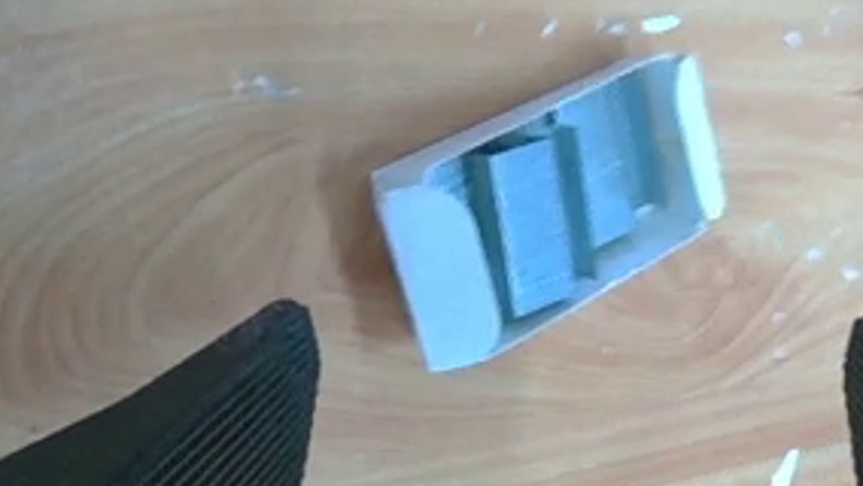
To fit around the small white box at (536, 208), the fingers should spread 3.4 cm.
